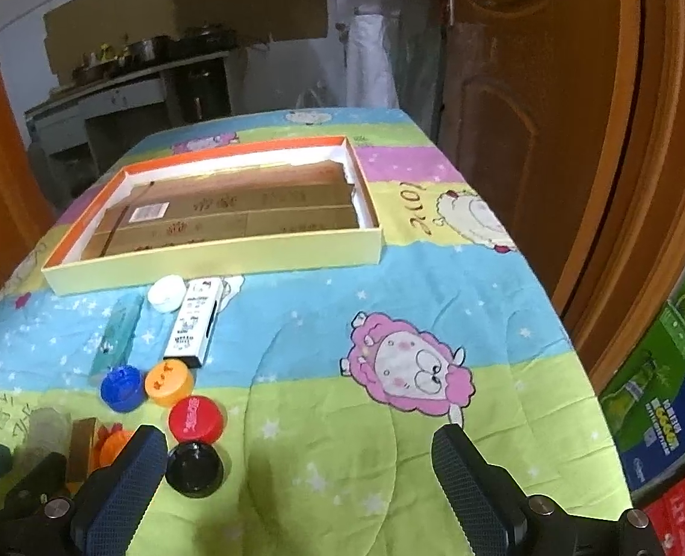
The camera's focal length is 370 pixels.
**How far would I have to move to get from the black cap at <195, 472> to pixel <542, 471> in a straight line?**
Approx. 18.4 centimetres

**Find the depth of the colourful cartoon cloth at <406, 373>.**
Approx. 21.5 centimetres

**need distance pixel <112, 543> to the colourful cartoon cloth at <406, 373>**
Approx. 18.2 centimetres

**What depth would a depth sensor at the camera report for the black cap at <195, 472>?**
Approx. 15.3 centimetres

**What's the distance to pixel <2, 362> from the camera position?**
Approx. 21.0 centimetres

**Check the photo: how much farther is pixel <218, 495> than pixel <112, 543>?**
Approx. 9.7 centimetres

